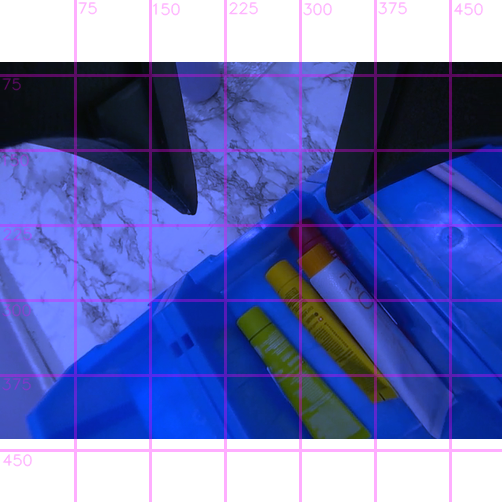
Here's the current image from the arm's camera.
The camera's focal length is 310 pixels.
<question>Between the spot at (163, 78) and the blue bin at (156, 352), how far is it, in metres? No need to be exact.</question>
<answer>The vector from the blue bin at (156, 352) to the spot at (163, 78) has a length of 0.31 m.</answer>
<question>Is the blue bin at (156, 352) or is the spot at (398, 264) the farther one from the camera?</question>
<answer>Comparing the blue bin at (156, 352) with the spot at (398, 264), the object at greater depth is the blue bin at (156, 352).</answer>
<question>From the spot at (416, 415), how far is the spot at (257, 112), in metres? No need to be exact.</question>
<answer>The direct distance between the spot at (416, 415) and the spot at (257, 112) works out to 0.35 m.</answer>
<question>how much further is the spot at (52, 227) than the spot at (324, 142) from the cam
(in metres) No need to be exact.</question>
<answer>Compared with the spot at (324, 142), the spot at (52, 227) is farther from the lens by 0.10 m.</answer>
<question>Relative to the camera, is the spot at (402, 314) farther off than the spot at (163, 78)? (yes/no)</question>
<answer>yes</answer>
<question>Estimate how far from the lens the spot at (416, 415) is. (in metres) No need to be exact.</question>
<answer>The spot at (416, 415) has a depth from the camera of 0.23 m.</answer>
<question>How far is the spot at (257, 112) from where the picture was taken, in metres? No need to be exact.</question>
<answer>The depth at the spot at (257, 112) is 0.38 m.</answer>
